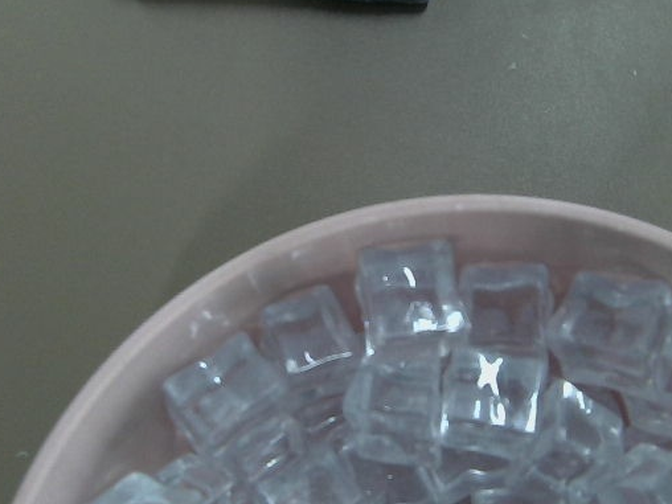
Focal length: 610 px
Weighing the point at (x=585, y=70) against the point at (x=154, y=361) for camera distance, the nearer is the point at (x=154, y=361).
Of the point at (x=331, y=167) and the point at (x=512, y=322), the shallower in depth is the point at (x=512, y=322).
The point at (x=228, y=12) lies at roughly 9.6 inches from the camera.
